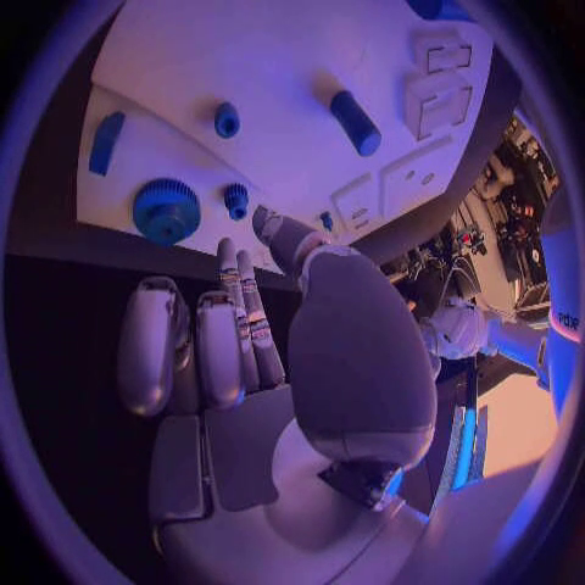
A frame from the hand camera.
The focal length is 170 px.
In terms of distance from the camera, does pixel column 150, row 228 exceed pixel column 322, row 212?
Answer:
nope
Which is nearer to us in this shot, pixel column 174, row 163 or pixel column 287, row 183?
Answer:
pixel column 174, row 163
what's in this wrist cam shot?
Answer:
A grey robotic hand reaches toward a white table holding blue gears, a cylinder and other small parts, with cluttered equipment off to the right.
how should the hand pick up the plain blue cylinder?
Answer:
Grip it around its sides
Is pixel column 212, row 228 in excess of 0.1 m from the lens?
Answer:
yep
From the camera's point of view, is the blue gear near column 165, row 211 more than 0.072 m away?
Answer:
yep
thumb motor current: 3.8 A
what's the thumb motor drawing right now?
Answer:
3.8 A
